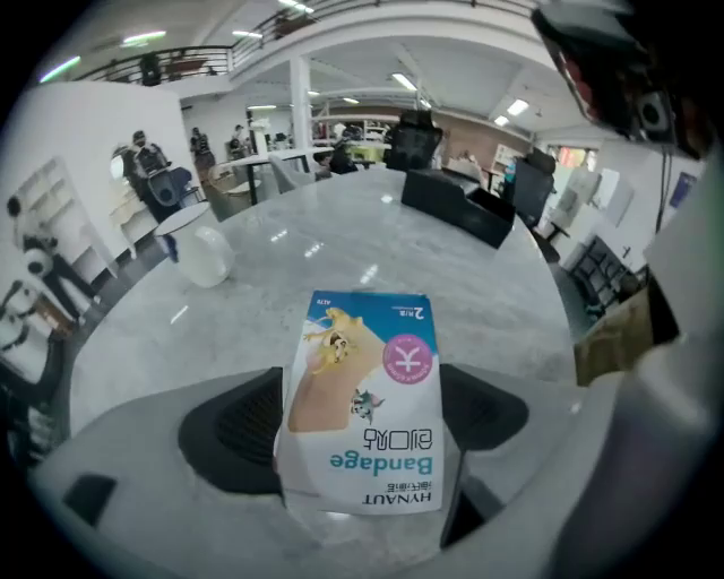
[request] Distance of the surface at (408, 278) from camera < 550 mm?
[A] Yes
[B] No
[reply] A
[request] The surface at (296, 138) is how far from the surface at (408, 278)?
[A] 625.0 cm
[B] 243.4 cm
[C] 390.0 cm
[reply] C
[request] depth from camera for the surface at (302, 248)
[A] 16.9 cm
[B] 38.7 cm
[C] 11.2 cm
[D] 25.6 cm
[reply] D
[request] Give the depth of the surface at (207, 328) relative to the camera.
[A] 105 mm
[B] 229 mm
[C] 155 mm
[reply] C
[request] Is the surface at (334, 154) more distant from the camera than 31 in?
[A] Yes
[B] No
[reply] A
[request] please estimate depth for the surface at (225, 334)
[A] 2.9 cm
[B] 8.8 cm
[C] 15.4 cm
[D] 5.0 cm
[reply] C
